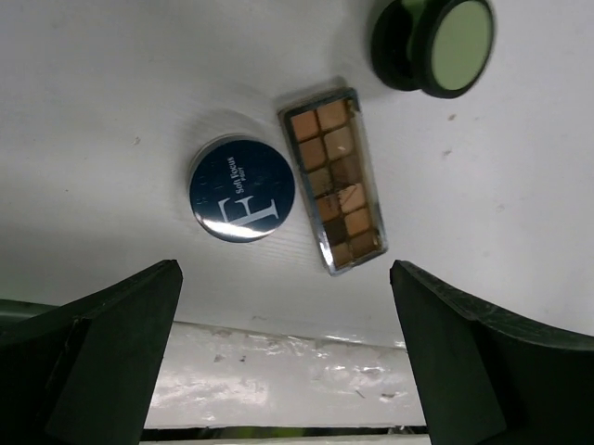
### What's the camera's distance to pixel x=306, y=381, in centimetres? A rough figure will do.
32 cm

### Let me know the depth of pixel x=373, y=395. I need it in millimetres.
362 mm

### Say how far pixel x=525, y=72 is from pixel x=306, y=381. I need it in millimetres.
311 mm

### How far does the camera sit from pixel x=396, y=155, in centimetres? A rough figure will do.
27 cm

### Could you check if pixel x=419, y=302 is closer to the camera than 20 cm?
yep

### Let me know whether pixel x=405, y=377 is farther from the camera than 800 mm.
nope

